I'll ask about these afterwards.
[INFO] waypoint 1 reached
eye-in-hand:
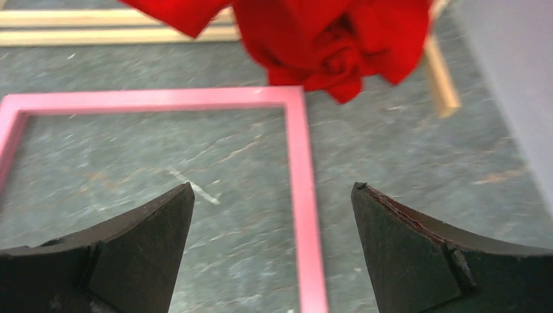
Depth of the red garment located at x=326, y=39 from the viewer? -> About 12.3 inches.
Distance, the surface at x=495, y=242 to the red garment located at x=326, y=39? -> The distance is about 11.2 inches.
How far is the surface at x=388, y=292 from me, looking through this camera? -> Somewhere near 4.1 inches.
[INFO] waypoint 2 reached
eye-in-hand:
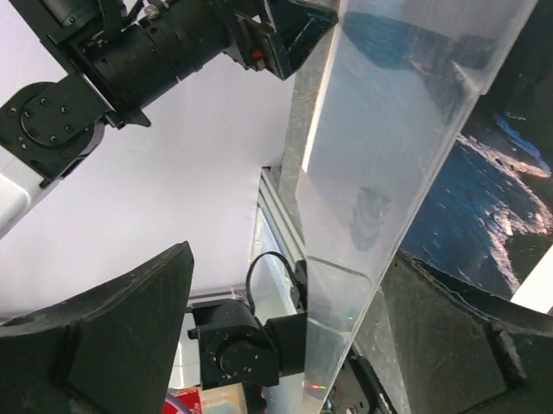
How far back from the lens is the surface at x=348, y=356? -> 14.5 inches or so.
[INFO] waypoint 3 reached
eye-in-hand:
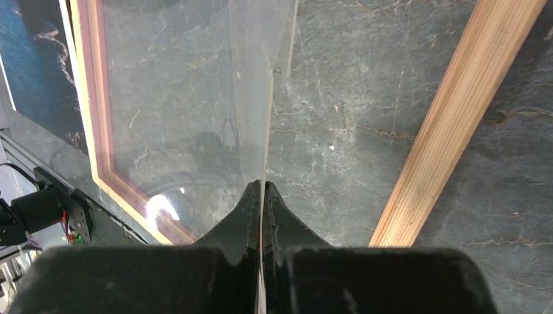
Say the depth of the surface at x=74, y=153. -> I'd say 17.5 inches.
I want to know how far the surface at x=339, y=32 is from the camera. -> Roughly 6.5 inches.
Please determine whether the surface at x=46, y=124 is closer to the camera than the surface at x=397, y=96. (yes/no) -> No.
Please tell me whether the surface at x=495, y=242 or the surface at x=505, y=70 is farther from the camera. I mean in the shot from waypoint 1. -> My answer is the surface at x=505, y=70.
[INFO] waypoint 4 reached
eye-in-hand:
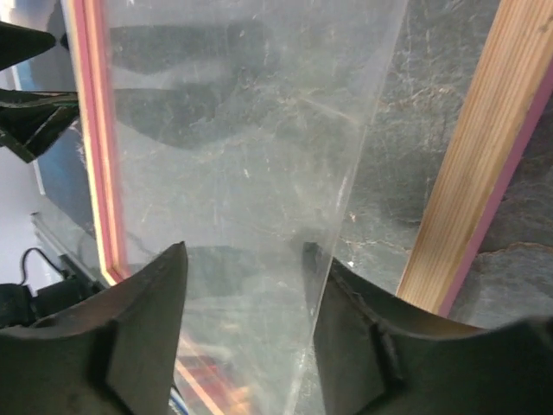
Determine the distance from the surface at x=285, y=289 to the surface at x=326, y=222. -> Around 2.3 inches.
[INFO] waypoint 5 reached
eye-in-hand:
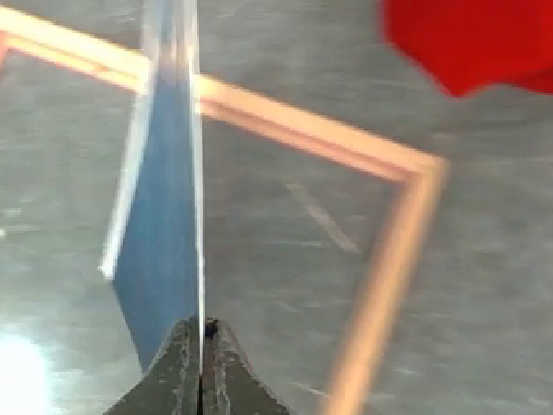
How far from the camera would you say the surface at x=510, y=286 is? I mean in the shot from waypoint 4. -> The depth is 5.3 inches.
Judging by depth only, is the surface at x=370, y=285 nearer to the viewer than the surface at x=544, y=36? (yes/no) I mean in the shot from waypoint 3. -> Yes.
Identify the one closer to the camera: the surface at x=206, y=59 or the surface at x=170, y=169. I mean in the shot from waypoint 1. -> The surface at x=170, y=169 is nearer.
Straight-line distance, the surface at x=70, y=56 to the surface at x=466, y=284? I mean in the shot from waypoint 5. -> That's roughly 12.4 inches.
